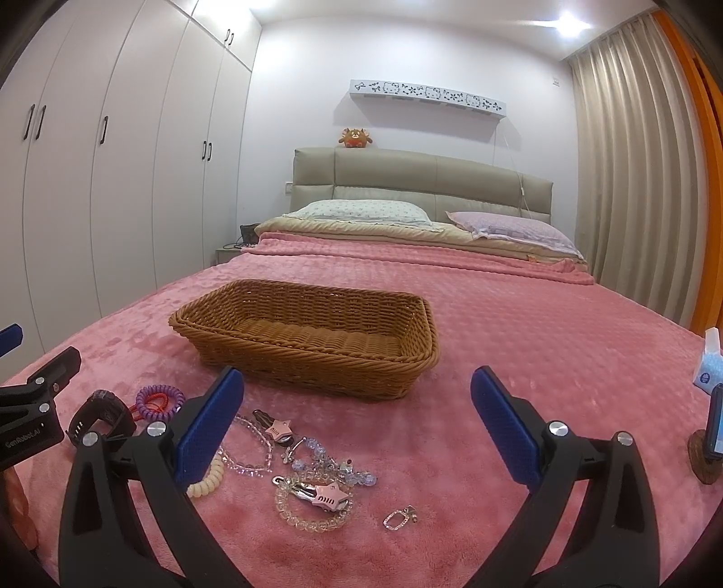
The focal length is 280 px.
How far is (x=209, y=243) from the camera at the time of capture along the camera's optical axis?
1.68m

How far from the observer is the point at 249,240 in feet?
6.44

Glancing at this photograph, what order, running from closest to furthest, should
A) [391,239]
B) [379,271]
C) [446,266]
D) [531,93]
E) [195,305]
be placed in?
[195,305]
[379,271]
[446,266]
[391,239]
[531,93]

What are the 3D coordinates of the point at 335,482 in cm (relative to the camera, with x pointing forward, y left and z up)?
(15.9, 1.7, -12.9)

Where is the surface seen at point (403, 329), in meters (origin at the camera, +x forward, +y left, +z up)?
(0.376, -0.059, -0.049)

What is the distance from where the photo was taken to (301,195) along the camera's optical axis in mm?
1743

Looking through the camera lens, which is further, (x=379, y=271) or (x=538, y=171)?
(x=538, y=171)

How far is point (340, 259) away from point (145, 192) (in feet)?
3.45

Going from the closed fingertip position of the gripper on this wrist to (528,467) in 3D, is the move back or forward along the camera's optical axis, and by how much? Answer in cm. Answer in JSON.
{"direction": "back", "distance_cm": 7.5}

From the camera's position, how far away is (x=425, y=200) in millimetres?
1693

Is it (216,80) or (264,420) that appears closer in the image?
(264,420)

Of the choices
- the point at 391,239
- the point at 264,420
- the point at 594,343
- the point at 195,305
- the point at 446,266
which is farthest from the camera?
the point at 391,239

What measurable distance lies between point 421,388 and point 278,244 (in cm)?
98.5

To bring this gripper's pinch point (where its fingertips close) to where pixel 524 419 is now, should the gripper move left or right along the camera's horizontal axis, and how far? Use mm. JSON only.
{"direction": "right", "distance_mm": 48}

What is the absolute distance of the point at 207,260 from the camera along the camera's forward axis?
1679 millimetres

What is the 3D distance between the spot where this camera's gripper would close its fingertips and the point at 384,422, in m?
0.13

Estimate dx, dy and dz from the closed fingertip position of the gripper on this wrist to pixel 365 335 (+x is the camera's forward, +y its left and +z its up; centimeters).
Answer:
(24.6, -0.6, -2.0)

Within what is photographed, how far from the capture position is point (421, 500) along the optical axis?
0.485 feet

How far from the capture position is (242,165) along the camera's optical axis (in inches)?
74.80

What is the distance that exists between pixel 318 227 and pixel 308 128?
112.7 cm

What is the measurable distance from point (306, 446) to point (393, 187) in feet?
5.71

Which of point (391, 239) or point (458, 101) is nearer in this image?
point (391, 239)

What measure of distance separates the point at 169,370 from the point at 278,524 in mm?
222

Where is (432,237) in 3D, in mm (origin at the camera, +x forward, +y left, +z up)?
(1209, -325, 255)

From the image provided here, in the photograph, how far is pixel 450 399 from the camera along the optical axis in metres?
0.26

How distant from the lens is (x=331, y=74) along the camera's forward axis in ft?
5.45

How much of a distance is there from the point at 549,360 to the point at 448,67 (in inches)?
90.52
